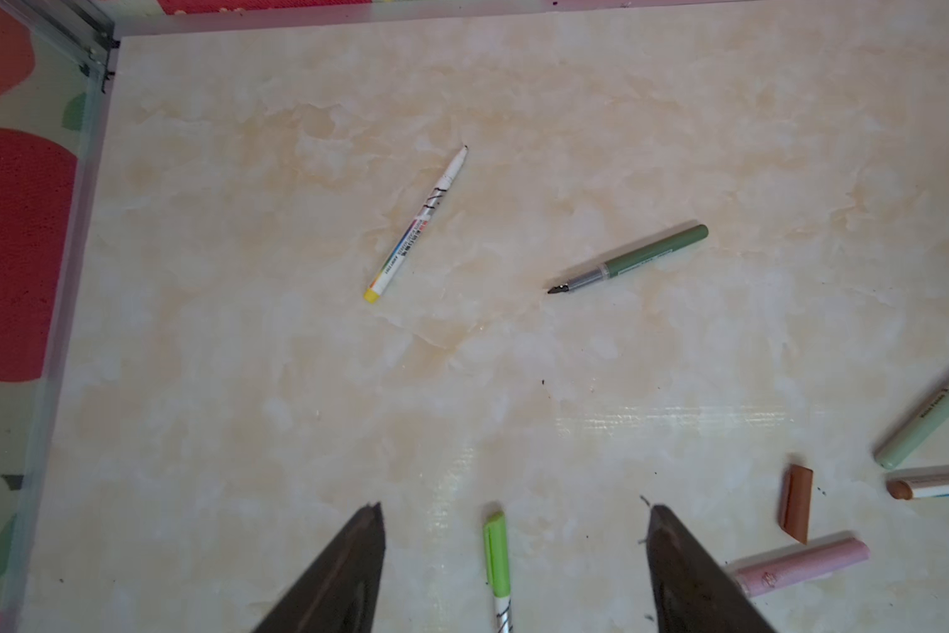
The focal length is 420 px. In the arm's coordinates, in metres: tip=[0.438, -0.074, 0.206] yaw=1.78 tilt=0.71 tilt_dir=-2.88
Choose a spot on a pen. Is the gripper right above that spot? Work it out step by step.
Pen: at (416, 227)
Where the gripper would land: (523, 441)
Error right in the picture: about -0.075 m
Error up in the picture: about 0.140 m
Picture right, in the arm's axes = (cos(yaw), sin(yaw)) = (cos(1.78), sin(1.78)) = (-0.208, 0.978)
Picture up, in the arm's axes = (-sin(yaw), cos(yaw)) = (-0.978, -0.208)
Move = error right * picture right + error up * picture up = -0.075 * (-0.208, 0.978) + 0.140 * (-0.978, -0.208) = (-0.121, -0.102) m
Goal = tip + move = (0.438, -0.074) + (-0.121, -0.102) = (0.317, -0.176) m
Length of the move = sqrt((-0.121)^2 + (-0.102)^2) = 0.158 m
Lined up (within 0.02 m)? 0.158 >= 0.02, so no
